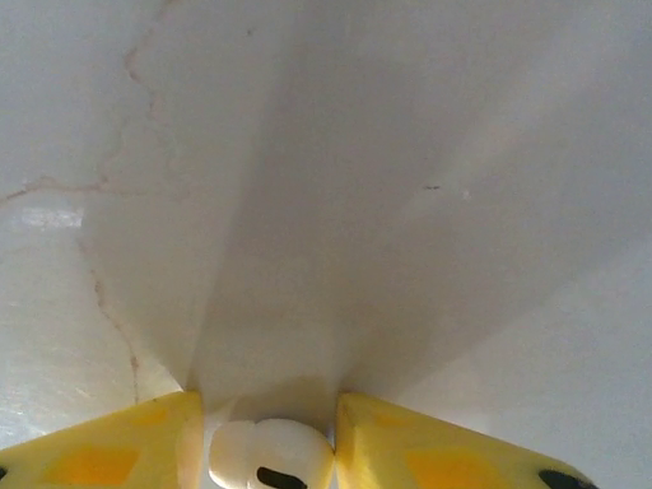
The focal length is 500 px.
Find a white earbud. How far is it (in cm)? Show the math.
Pixel: (271, 464)
Edges: (208, 453), (330, 484)
Apparent span = sqrt((330 - 208)**2 + (484 - 453)**2) = 126 px
True span ~ 2.3 cm
Depth = focal length * true span / apparent span = 500 * 2.3 / 126 = 9.1 cm
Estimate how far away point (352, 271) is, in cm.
7.4
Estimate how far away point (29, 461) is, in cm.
6.5
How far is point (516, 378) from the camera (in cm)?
8.7
